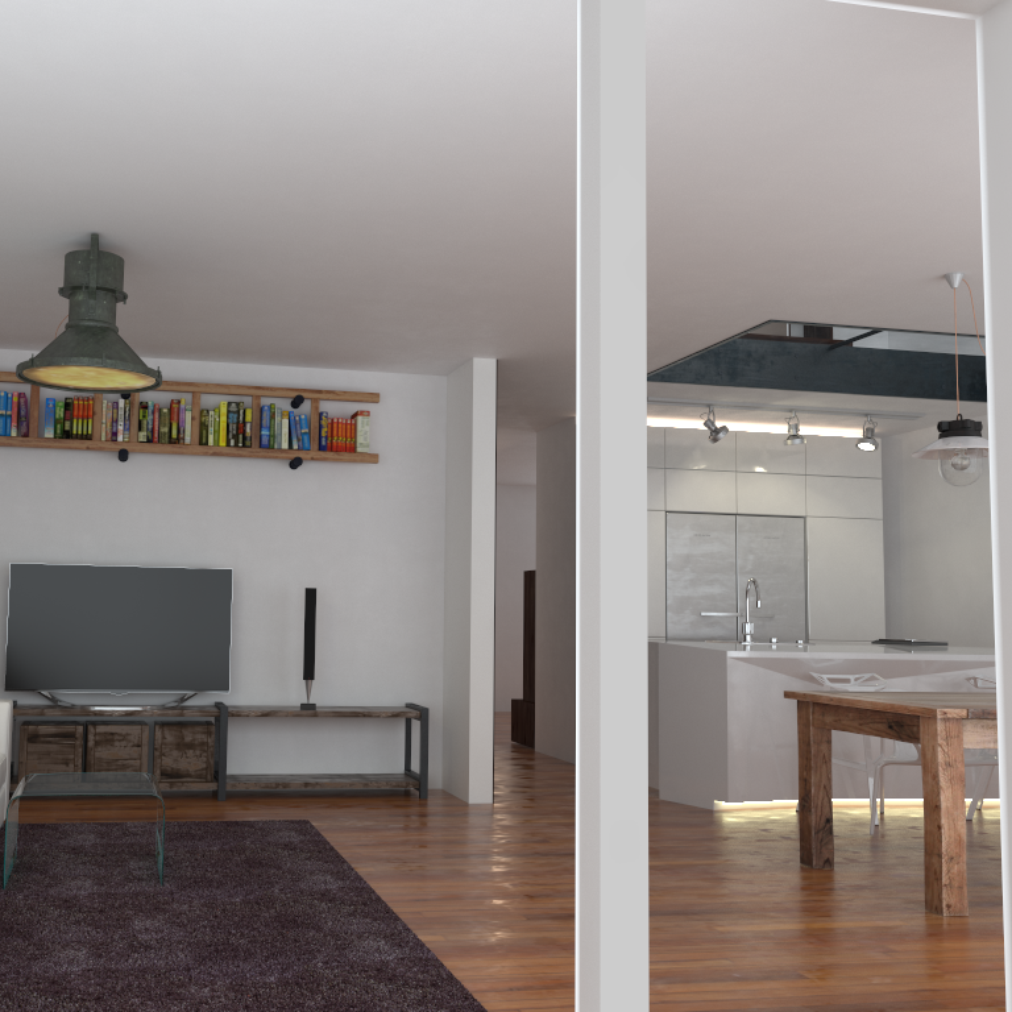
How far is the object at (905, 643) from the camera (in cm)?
738.0
